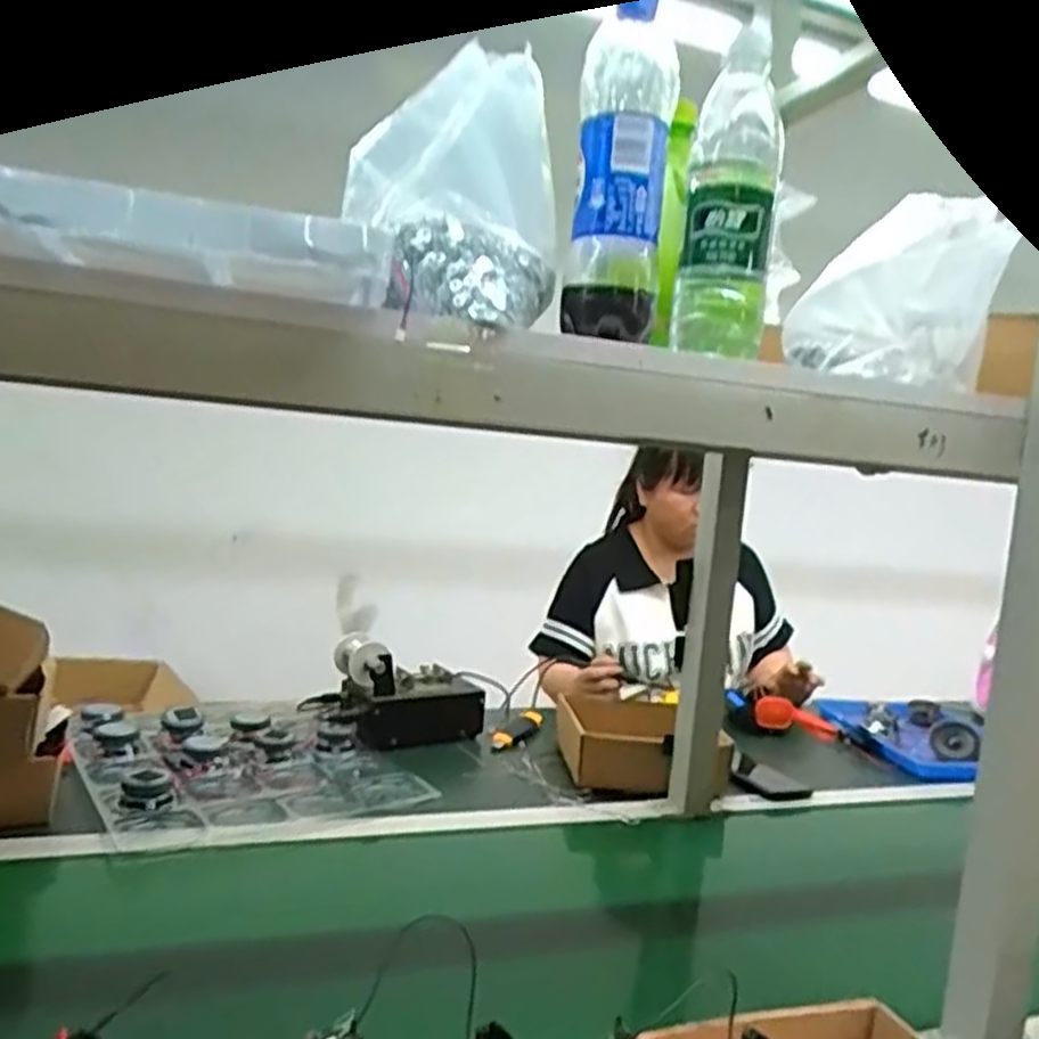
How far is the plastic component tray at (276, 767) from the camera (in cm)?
107.5
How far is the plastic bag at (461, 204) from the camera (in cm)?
52.5
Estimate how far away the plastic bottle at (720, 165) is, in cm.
60.7
